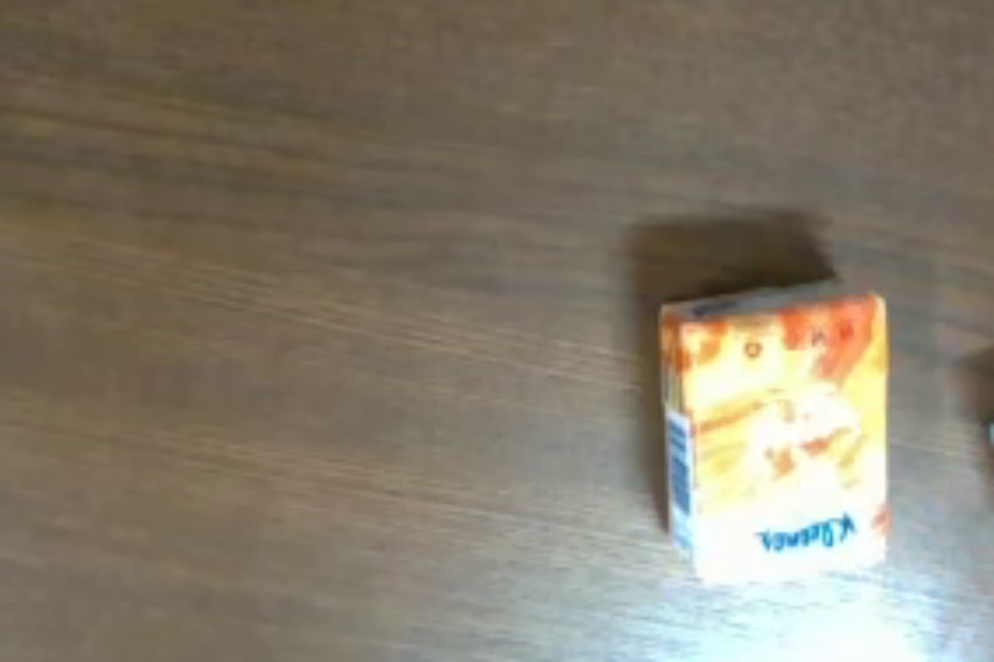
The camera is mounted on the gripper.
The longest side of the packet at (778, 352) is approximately 7.8 cm.
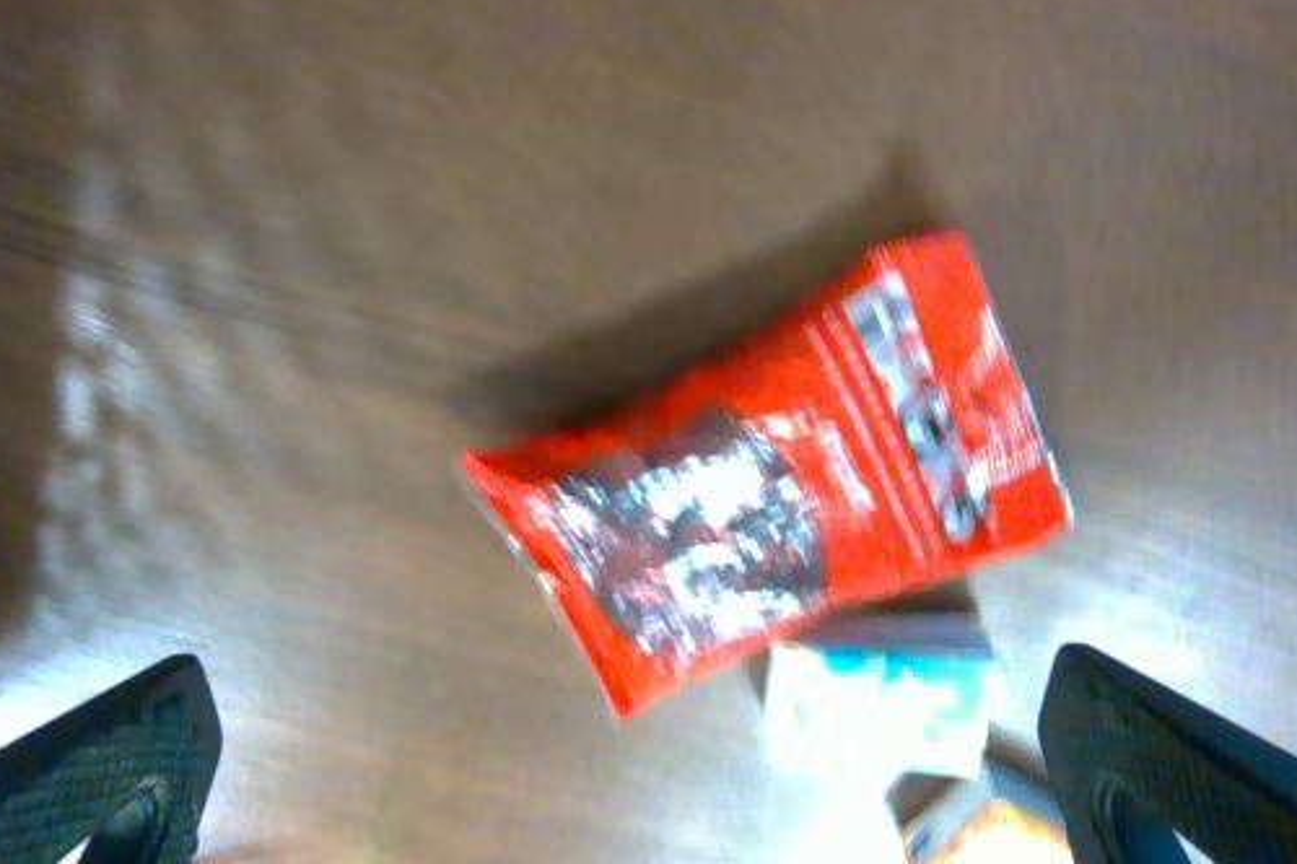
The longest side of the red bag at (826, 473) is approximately 16.5 cm.
